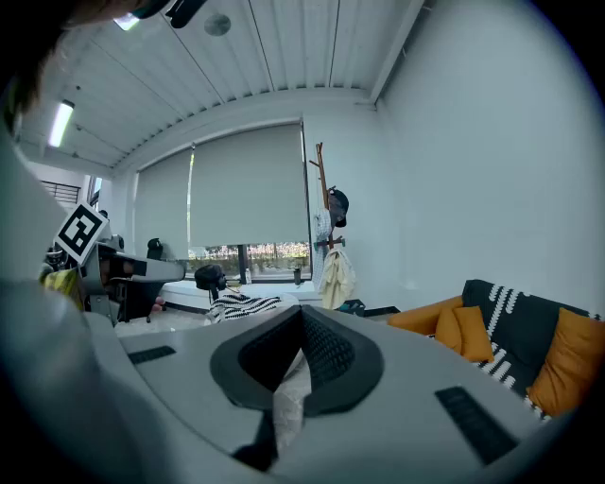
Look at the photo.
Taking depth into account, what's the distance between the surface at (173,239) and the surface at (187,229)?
Going straight from the surface at (173,239) to the surface at (187,229) covers 1.2 feet.
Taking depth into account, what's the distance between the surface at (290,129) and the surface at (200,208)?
Going straight from the surface at (290,129) to the surface at (200,208) covers 5.5 feet.
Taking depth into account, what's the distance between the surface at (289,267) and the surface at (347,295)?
Going straight from the surface at (289,267) to the surface at (347,295) covers 3.5 feet.
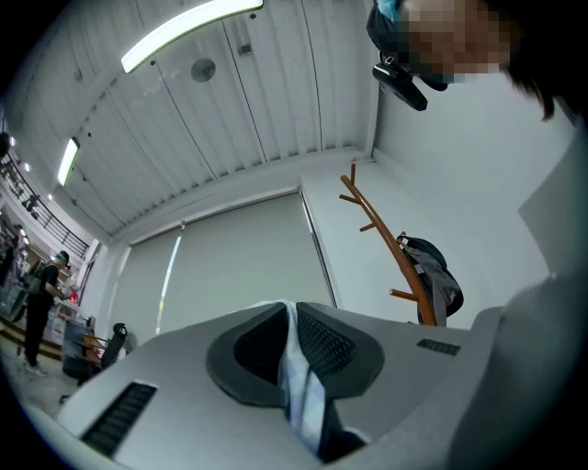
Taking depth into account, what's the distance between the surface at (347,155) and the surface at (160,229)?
Going straight from the surface at (347,155) to the surface at (160,229) covers 9.7 feet.
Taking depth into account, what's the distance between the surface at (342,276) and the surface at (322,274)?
Going straight from the surface at (342,276) to the surface at (322,274) covers 0.8 feet.
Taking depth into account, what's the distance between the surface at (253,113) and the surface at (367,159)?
Going straight from the surface at (253,113) to the surface at (367,159) covers 4.8 feet.
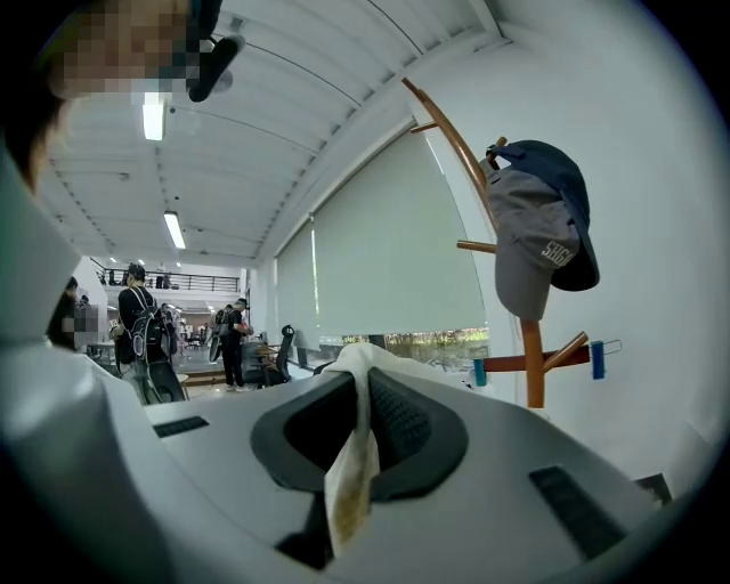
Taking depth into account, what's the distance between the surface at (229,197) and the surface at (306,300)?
Going straight from the surface at (229,197) to the surface at (306,300) covers 6.3 feet.
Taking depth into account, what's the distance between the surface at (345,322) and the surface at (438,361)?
Going straight from the surface at (345,322) to the surface at (438,361) covers 3.0 feet.
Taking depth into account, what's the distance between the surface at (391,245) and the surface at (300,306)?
Going straight from the surface at (391,245) to the surface at (300,306) covers 5.6 feet.
